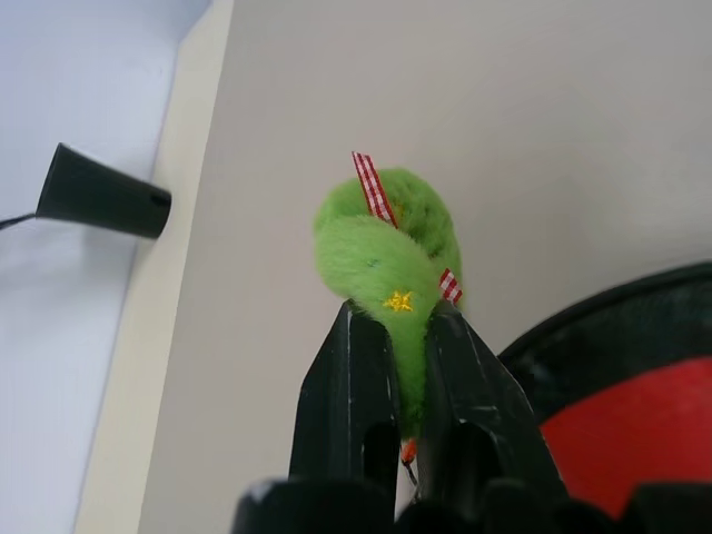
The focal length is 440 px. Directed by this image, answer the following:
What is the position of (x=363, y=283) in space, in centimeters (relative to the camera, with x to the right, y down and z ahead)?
(0.1, 0.2, 8.0)

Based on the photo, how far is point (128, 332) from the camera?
55.5 centimetres

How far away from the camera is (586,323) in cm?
13.1

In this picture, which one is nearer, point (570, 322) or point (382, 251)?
point (382, 251)

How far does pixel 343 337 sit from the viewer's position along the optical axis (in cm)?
7.2

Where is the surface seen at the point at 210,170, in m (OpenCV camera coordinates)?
(-0.155, -0.106, 0.463)

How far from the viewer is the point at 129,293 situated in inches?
23.29

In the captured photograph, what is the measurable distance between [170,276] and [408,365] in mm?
460

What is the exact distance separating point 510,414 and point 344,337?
28mm

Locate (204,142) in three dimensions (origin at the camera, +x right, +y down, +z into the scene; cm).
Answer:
(-17.3, -14.5, 49.3)

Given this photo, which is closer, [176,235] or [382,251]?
[382,251]

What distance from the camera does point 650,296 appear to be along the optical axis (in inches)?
4.76

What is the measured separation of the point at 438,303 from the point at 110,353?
62.6 cm

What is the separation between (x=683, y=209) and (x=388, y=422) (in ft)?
0.395

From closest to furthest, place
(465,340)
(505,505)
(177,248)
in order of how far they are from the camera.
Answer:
(505,505) < (465,340) < (177,248)

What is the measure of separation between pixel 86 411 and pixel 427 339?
0.641 meters

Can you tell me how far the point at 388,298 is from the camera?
7.7 centimetres

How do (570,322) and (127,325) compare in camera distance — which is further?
(127,325)

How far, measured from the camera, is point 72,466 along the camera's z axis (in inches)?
21.93

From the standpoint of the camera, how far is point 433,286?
8.4cm

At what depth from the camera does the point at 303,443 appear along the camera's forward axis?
0.062 meters

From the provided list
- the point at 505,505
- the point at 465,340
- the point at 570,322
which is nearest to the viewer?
the point at 505,505

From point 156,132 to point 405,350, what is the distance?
0.688m
